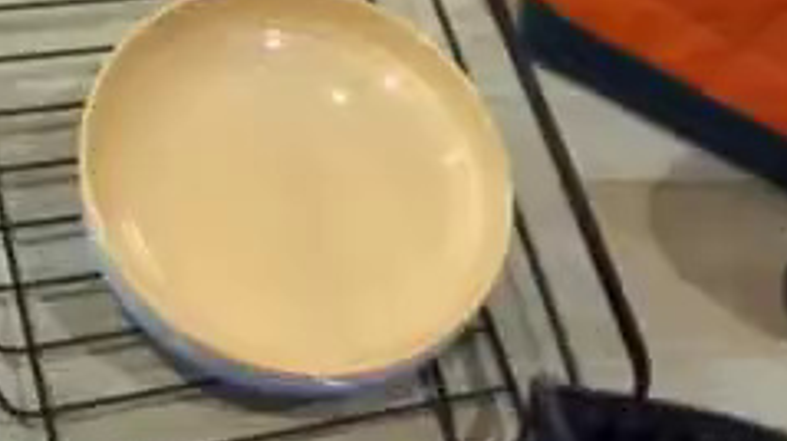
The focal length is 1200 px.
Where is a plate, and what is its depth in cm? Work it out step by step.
Location: (298, 172)
Endpoints: (83, 189), (508, 189)
Apparent span = 508 - 83 = 425 px
Real span ≈ 17.2 cm
Depth = focal length * real span / apparent span = 1200 * 17.2 / 425 = 48.6 cm
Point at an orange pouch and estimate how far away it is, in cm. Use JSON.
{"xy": [772, 57], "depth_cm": 54.0}
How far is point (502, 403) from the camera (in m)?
0.518
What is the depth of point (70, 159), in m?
0.527
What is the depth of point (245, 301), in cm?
47.0
